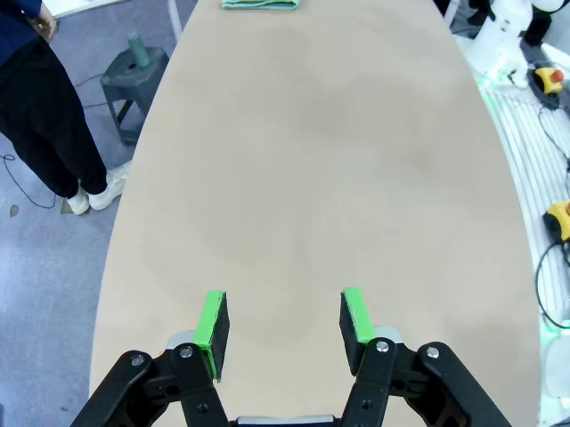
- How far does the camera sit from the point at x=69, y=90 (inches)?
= 33.7
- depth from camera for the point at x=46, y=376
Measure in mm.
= 1053
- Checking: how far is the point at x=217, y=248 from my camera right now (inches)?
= 15.3
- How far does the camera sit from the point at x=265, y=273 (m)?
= 0.377
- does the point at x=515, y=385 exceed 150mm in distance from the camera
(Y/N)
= Y
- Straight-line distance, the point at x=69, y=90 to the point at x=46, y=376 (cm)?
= 121.8
